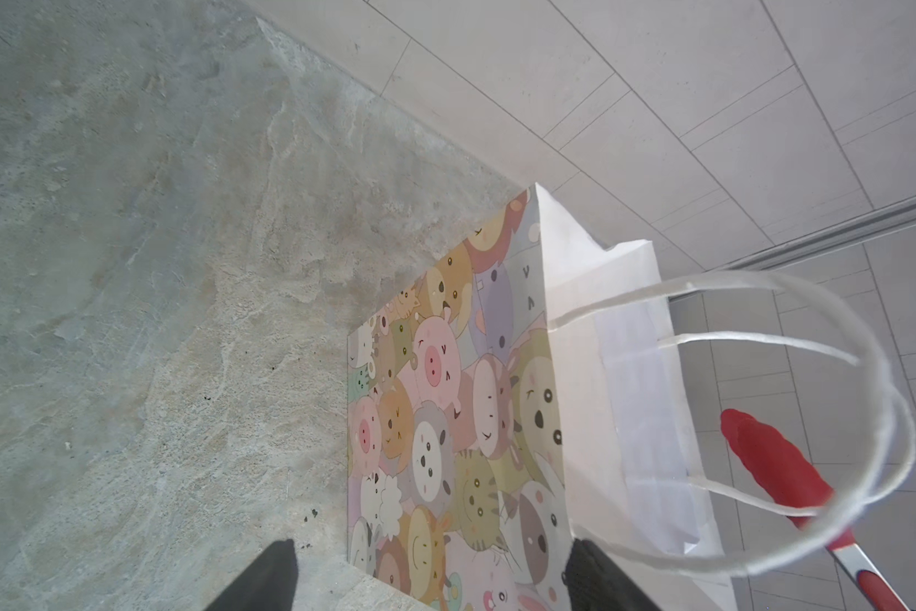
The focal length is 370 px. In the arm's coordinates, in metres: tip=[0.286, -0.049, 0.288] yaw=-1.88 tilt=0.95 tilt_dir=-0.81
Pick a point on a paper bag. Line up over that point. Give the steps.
Paper bag: at (521, 438)
Spot straight below the gripper: (246, 505)
Gap right in the picture ≈ 0.080 m
Gap up in the picture ≈ 0.035 m
Picture right, in the arm's axes = (cos(yaw), sin(yaw)) = (cos(-1.88), sin(-1.88)) = (-0.304, -0.953)
Picture up, in the arm's axes = (-sin(yaw), cos(yaw)) = (0.953, -0.304)
Move = gap right × picture right + gap up × picture up = 0.080 × (-0.304, -0.953) + 0.035 × (0.953, -0.304) = (0.009, -0.087) m
Goal = tip + move = (0.286, -0.049) + (0.009, -0.087) = (0.295, -0.136) m
Distance to move = √(0.009² + (-0.087)²) = 0.087 m
Lined up already (within 0.02 m)? 0.087 ≥ 0.02, so no
